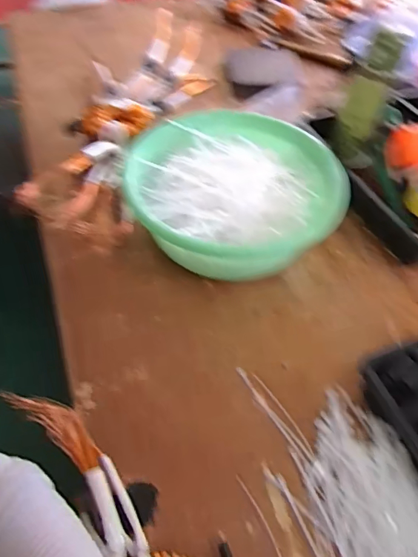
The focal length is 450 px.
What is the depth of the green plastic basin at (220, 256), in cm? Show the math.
Edge pixels: (124, 195), (350, 195)
Physical size: about 35.6 cm
Size in pixels = 350 - 124 = 226 px
Depth = focal length * physical size / size in pixels = 450 * 35.6 / 226 = 70.9 cm
